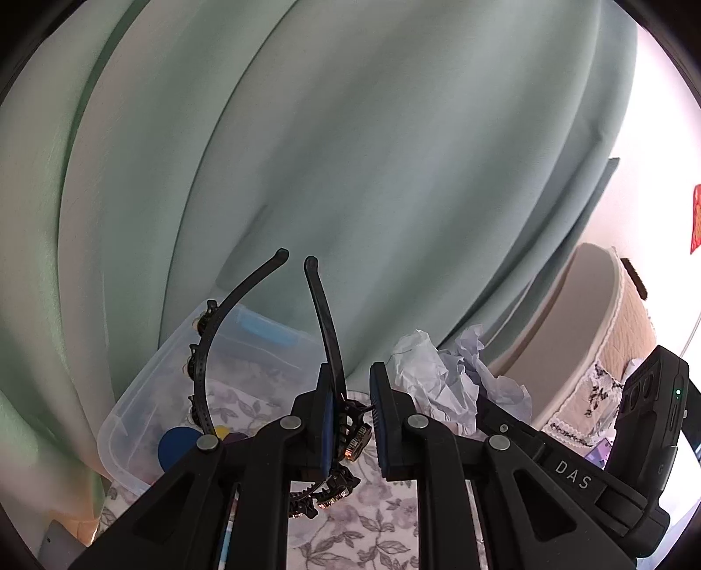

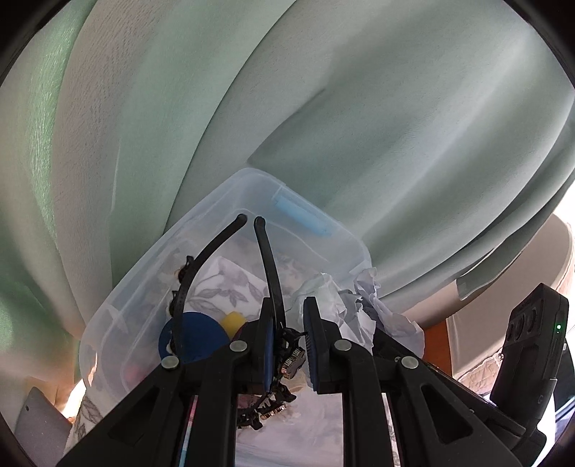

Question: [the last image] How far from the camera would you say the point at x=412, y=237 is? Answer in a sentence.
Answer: The depth is 34.6 cm.

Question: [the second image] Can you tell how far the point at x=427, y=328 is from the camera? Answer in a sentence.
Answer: The camera is 50.9 cm from the point at x=427, y=328.

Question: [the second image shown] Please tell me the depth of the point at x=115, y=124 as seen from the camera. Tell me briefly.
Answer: 14.6 cm from the camera.

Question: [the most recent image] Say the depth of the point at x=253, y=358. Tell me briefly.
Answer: 7.5 cm or so.

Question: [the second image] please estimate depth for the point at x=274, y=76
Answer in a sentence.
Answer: It's about 20.7 cm away.

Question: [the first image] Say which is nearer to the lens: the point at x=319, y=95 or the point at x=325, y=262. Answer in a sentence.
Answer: The point at x=319, y=95 is in front.

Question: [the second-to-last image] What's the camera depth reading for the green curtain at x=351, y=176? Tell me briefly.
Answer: Roughly 32.4 cm.

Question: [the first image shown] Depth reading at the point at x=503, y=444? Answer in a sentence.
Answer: That's 6.1 cm.

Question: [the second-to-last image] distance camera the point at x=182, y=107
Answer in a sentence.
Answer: It's roughly 19.7 cm from the lens.

